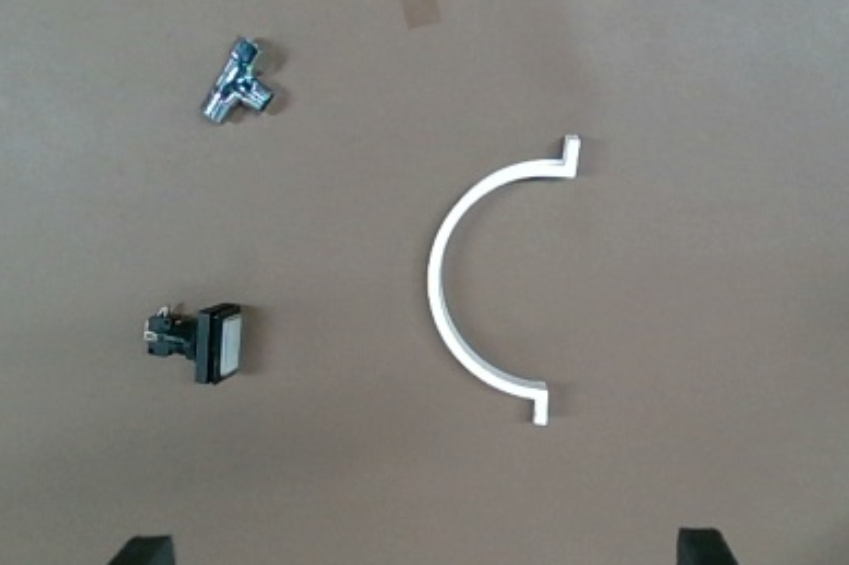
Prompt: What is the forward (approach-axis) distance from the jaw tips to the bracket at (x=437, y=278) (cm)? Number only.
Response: 40.7

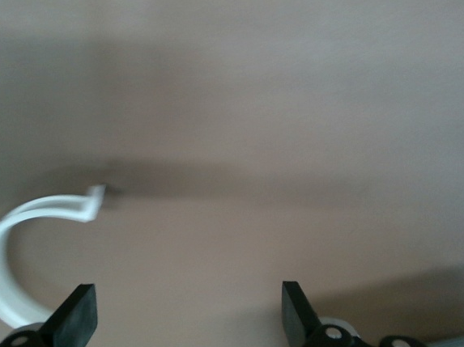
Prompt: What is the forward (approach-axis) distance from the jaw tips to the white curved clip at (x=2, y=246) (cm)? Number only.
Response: 13.9

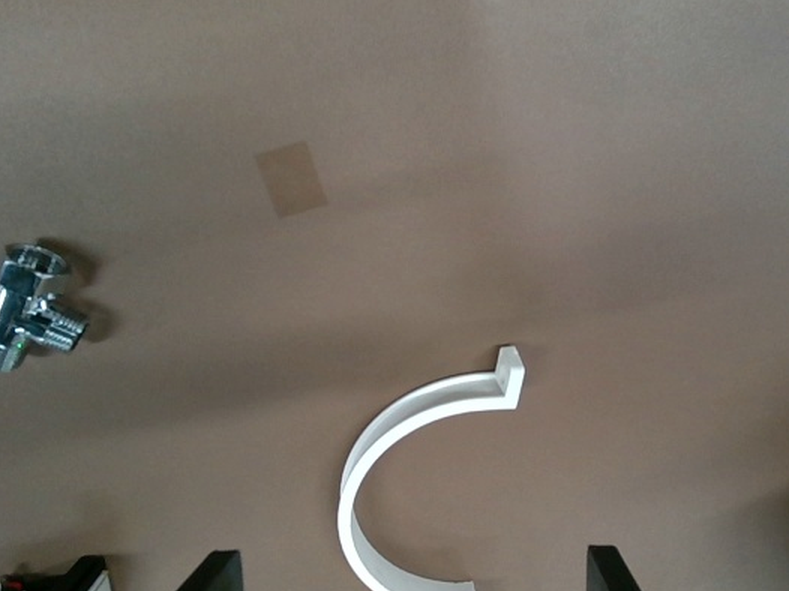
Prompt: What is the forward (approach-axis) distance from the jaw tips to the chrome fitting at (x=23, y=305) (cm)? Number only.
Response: 9.2

